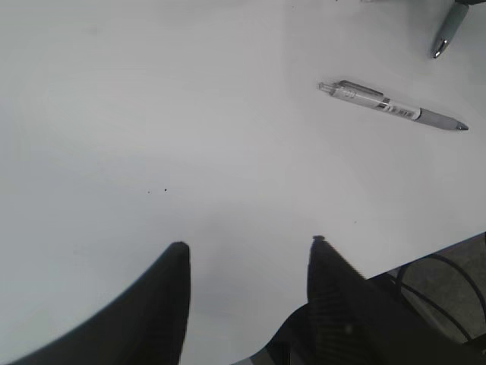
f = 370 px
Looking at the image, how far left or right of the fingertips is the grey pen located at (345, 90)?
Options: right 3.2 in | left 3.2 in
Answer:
right 3.2 in
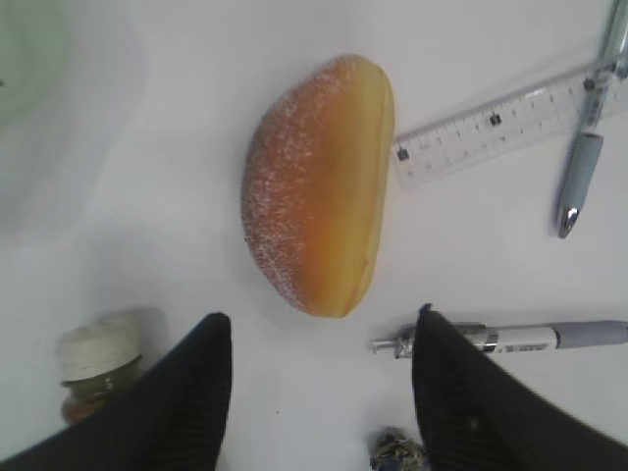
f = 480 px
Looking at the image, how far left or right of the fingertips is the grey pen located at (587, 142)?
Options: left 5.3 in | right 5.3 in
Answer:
right 5.3 in
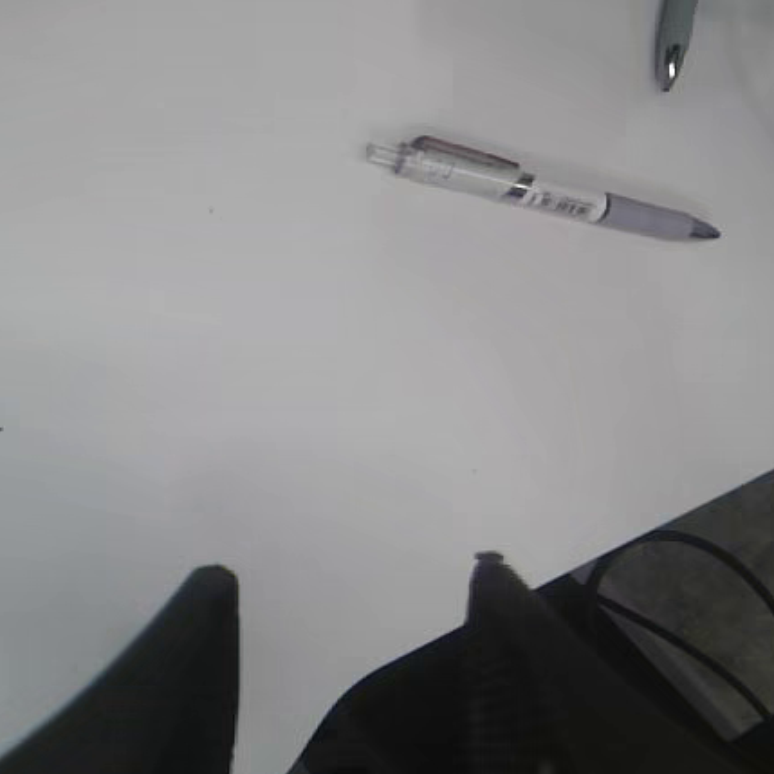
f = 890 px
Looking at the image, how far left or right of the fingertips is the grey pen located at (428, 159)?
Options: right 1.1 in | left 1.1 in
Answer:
right 1.1 in
